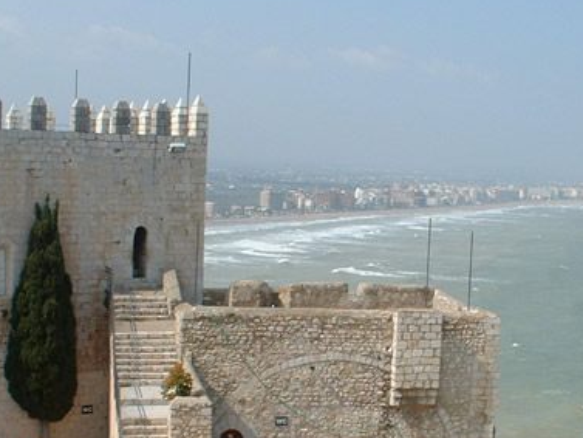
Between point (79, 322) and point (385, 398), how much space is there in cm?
657

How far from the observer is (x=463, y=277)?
71.8m

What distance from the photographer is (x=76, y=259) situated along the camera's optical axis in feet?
72.6

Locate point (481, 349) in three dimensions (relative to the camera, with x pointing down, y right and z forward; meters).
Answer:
(2.58, 3.78, 20.81)

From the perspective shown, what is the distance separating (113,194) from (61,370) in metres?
3.82

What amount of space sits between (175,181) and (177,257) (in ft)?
5.37

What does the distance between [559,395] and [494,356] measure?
23140 mm

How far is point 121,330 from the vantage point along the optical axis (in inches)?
826

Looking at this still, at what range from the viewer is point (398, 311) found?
66.6 feet

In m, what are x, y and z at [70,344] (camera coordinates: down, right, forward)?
(2.53, -4.45, 21.53)

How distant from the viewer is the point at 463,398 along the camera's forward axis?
2082 centimetres

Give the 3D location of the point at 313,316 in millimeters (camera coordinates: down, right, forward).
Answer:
(1865, 413, 20233)

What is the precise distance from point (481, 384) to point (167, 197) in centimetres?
775

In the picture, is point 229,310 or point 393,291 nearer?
point 229,310

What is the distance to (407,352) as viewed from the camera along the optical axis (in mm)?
20229

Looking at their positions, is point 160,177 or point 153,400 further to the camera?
point 160,177

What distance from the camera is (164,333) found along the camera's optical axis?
2074cm

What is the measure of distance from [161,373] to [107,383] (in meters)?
2.93

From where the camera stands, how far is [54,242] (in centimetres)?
2146

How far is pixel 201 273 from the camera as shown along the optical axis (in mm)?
23482
